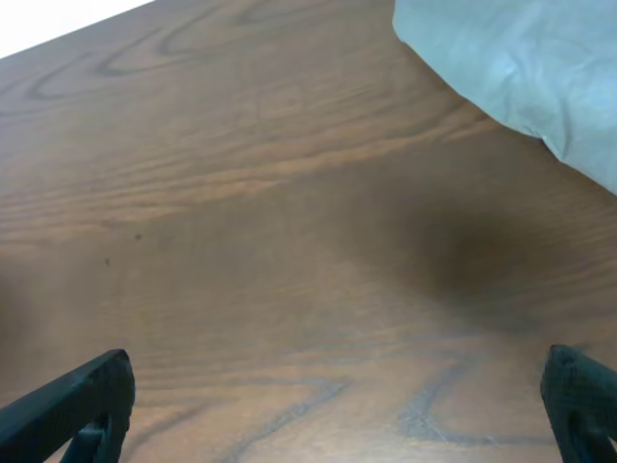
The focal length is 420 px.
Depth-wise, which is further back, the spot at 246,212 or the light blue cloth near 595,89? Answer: The spot at 246,212.
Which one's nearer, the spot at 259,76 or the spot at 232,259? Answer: The spot at 232,259.
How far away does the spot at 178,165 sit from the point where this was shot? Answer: 43.4 cm.
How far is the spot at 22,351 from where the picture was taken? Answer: 40.3 cm.
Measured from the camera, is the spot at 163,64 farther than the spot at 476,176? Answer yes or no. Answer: Yes.
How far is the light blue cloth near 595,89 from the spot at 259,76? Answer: 31.2 cm.
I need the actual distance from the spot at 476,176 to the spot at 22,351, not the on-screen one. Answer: 43.6 cm.
